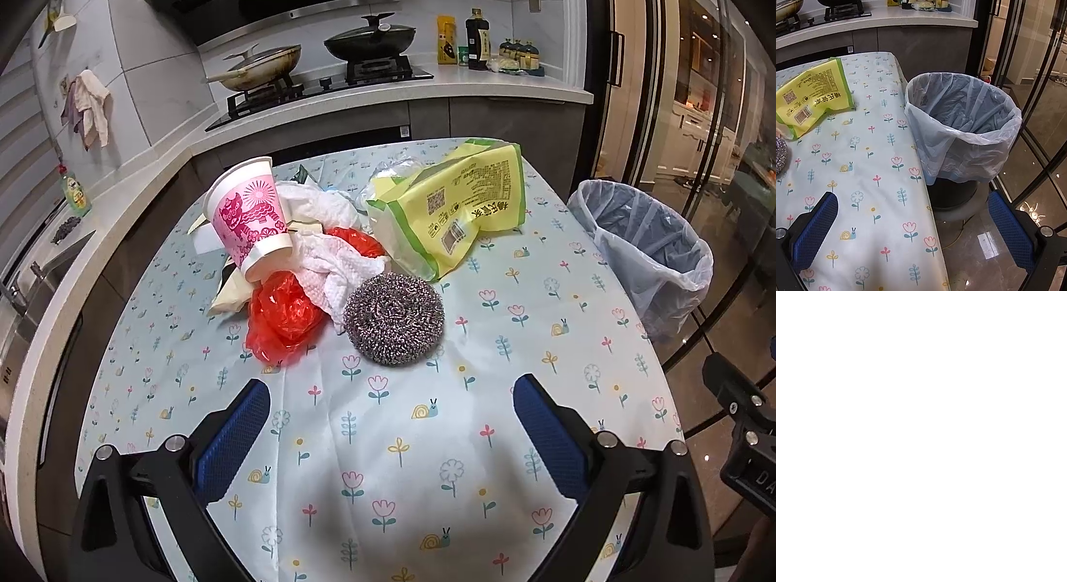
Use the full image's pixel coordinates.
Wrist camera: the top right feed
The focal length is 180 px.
- Is it more than 40 cm from the camera to the package located at (814,96)? True or false?
= false
- Is it more than 22 cm from the camera to the point at (1064,103)? True or false?
= true
- Is it more than 20 cm from the camera to the point at (1012,239)? True or false?
= false
- Is it more than 50 cm from the camera to the point at (953,52)? True or false?
= true
- Is it more than 10 cm from the camera to the point at (866,260)? True or false?
= true
- Is it more than 60 cm from the camera to the point at (970,251)? True or false?
= true
- does the camera sit more than 42 cm from the point at (876,185)
True or false?
= false
